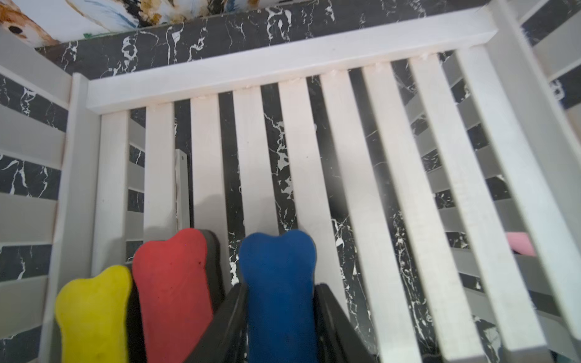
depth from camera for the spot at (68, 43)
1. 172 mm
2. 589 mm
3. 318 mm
3

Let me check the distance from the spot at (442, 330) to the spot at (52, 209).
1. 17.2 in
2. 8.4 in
2

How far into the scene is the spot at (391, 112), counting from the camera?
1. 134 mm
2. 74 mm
1

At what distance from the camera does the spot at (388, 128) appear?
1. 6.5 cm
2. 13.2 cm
2

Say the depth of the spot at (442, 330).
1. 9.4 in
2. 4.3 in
2

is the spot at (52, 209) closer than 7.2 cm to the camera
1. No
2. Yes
1

